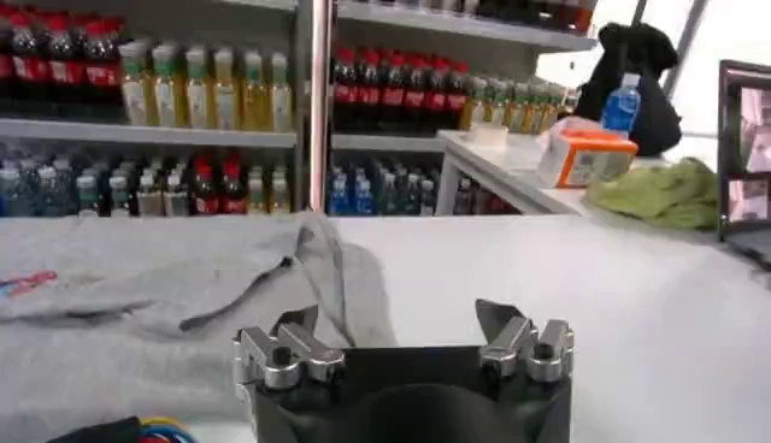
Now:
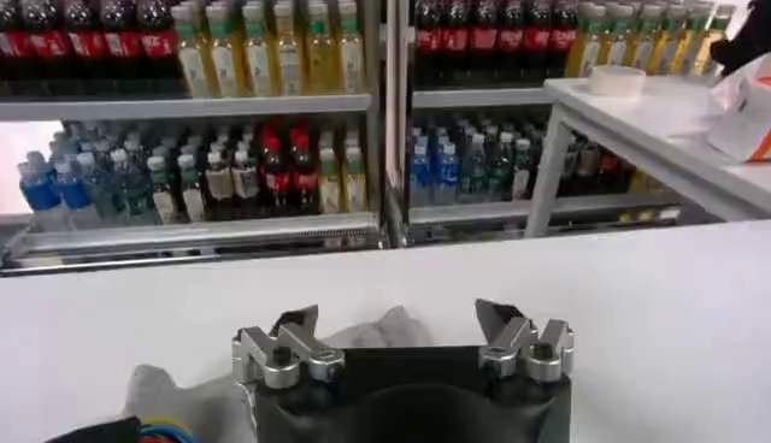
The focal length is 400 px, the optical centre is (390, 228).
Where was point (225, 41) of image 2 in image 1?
[168, 79]
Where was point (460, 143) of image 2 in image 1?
[375, 181]
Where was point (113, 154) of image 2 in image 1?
[41, 171]
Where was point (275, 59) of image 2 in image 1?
[213, 98]
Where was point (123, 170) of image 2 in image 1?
[50, 187]
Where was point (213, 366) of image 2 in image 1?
[158, 265]
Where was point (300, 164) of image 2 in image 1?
[230, 191]
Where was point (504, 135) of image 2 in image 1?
[411, 176]
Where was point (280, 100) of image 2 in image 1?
[215, 133]
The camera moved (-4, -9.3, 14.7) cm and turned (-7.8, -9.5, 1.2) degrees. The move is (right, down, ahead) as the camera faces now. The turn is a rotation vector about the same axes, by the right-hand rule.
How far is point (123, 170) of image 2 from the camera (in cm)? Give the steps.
Match in image 1: (50, 187)
Lens distortion: small
Without the rotation = (50, 187) rotated by (7.8, 9.5, -1.2) degrees = (144, 145)
Shift in y = 145 − 170 = -25 px
Pixels from centre = 145 − 228 = -83 px
Depth = (focal length × move down − pixels from centre × move ahead) ÷ shift = (400 × (-9.3) − (-83) × 14.7) ÷ (-25) = (-3720 − (-1220.1)) ÷ (-25) = -2499.9 ÷ (-25) = 100.0 cm
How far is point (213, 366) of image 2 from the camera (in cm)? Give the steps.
Match in image 1: (158, 265)
Lens distortion: small
Without the rotation = (158, 265) rotated by (7.8, 9.5, -1.2) degrees = (240, 213)
Shift in y = 213 − 366 = -153 px
Pixels from centre = 213 − 228 = -15 px
Depth = (focal length × move down − pixels from centre × move ahead) ÷ shift = (400 × (-9.3) − (-15) × 14.7) ÷ (-153) = (-3720 − (-220.5)) ÷ (-153) = -3499.5 ÷ (-153) = 22.9 cm
